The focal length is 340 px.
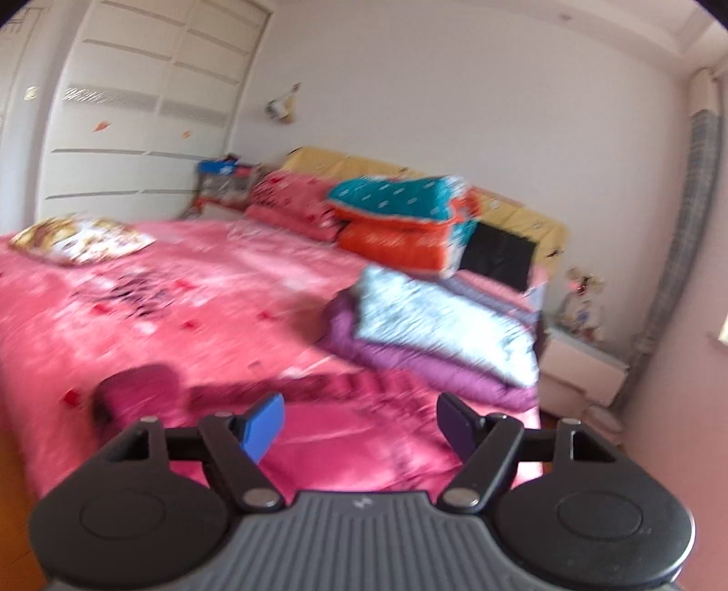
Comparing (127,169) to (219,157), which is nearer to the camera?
(127,169)

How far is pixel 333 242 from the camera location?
66.40 inches

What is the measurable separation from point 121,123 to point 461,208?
2.155 metres

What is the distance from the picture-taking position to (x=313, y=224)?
166.5 cm

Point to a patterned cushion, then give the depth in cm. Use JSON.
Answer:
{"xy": [78, 237], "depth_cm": 60.0}

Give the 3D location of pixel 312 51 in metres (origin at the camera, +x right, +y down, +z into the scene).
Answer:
(-0.395, -2.026, 1.966)

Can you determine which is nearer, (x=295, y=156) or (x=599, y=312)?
(x=599, y=312)

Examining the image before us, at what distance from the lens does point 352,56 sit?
6.161 ft

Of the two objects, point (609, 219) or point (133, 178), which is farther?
point (133, 178)

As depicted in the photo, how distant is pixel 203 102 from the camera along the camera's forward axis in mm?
1987

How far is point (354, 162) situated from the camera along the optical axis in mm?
2017

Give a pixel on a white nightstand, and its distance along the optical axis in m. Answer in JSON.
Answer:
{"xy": [578, 368], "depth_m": 1.416}

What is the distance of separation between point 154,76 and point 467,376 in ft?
8.318

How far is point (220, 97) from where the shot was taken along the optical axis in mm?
2093

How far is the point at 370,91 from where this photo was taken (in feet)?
6.256

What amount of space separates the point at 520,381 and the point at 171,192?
2.543 m

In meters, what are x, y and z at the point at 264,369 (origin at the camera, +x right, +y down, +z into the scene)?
(-0.169, 0.084, 0.554)

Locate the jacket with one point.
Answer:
[137, 387]

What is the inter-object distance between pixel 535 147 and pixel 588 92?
1.898 feet

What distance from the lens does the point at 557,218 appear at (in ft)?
5.461
